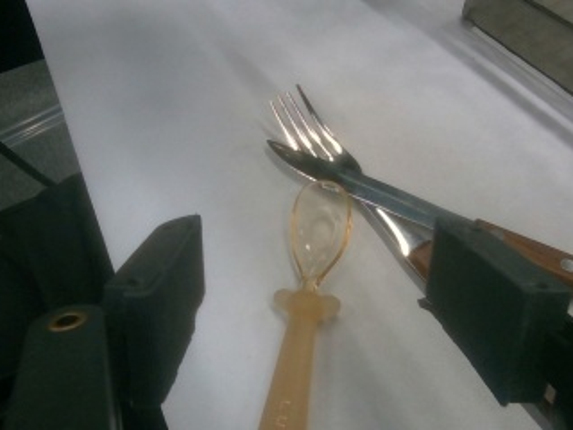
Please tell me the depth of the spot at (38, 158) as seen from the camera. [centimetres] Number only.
111.6
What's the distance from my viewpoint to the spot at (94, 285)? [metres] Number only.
0.242
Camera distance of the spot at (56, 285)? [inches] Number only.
9.5
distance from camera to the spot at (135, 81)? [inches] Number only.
10.0
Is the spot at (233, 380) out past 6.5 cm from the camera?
yes
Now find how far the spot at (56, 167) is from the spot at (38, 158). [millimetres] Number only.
78
